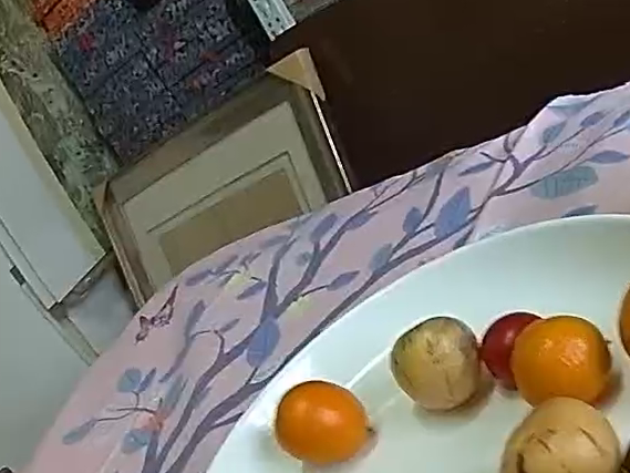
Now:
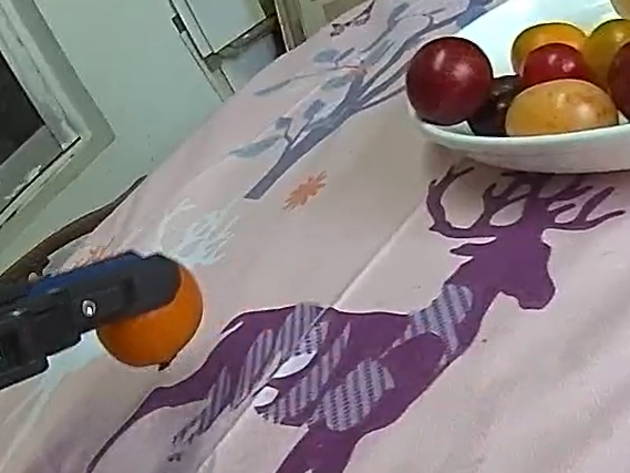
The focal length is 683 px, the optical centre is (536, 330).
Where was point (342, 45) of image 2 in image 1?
[145, 363]
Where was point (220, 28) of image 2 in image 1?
[60, 274]
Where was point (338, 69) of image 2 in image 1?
[138, 411]
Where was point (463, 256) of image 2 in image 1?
out of view
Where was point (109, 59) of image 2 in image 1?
out of view
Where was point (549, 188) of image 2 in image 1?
out of view
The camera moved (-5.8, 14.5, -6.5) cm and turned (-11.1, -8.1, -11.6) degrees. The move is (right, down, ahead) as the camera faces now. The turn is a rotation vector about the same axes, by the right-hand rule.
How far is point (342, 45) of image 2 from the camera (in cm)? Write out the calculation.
Same point in image 1: (145, 363)
Lens distortion: too large to triangulate
Depth by eye ≈ 61.2 cm
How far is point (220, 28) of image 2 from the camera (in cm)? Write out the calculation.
Same point in image 1: (60, 274)
Lens distortion: too large to triangulate
Depth by eye ≈ 136.4 cm
